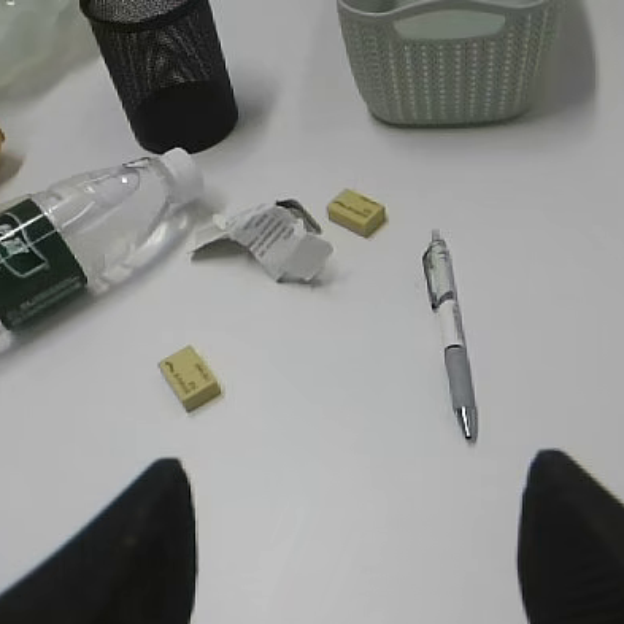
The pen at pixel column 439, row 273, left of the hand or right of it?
Right

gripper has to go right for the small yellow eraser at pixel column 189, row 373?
Nope

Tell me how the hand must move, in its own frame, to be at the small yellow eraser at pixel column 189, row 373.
8.7 centimetres left, 11.1 centimetres down and 28.0 centimetres forward

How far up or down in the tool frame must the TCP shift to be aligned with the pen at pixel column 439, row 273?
7.2 centimetres down

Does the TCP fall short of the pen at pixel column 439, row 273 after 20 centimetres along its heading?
Yep

